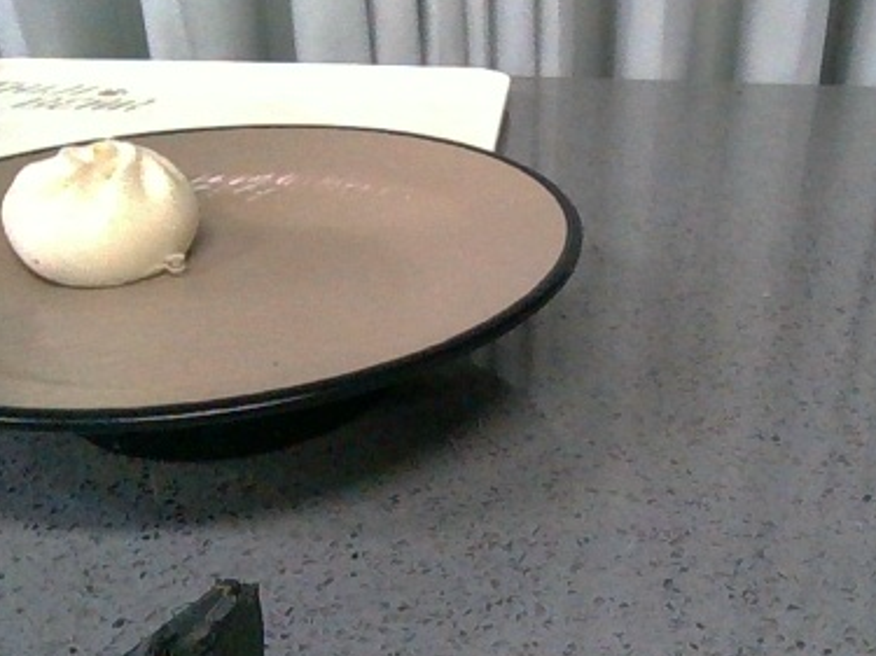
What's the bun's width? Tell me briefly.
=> About 2.2 inches across.
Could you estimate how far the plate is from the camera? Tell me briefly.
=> Approximately 11.6 inches.
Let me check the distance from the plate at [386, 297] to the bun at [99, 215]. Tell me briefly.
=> Estimated: 3.5 inches.
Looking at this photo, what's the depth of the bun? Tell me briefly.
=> Approximately 11.0 inches.
